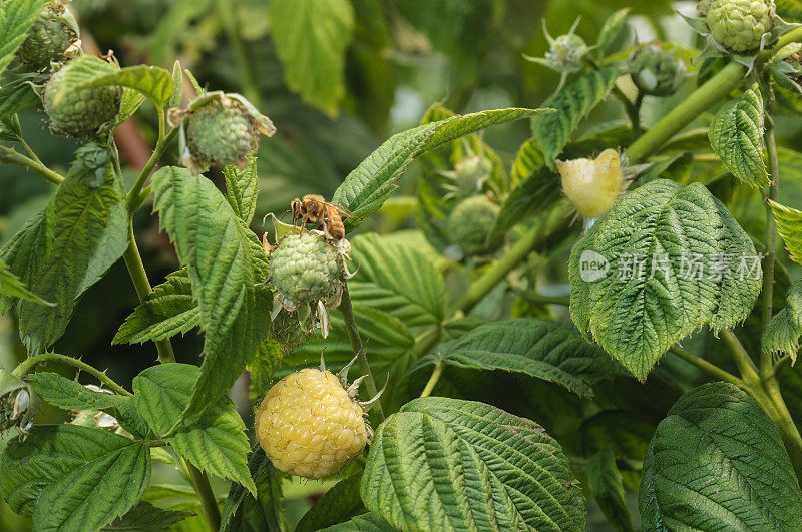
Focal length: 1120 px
Compute the norm of the vector from the raspberry leaf @ (216, 276) to the bee on berry @ (320, 214). I need it in m. Just the number. -> 0.030
Need depth of the bee on berry @ (320, 214) from the camera. I need it in m. Just the number. -> 0.244
I want to know how far the raspberry leaf @ (216, 276) is from the camera. I need it in m. Just the number. -> 0.225
Can you tell how much farther the camera is from the point at (518, 348) than from the point at (733, 289)? I need it in m. Just the number. -> 0.040
Range to the green raspberry berry @ (80, 101)? I need it in m. Just the number. -> 0.225
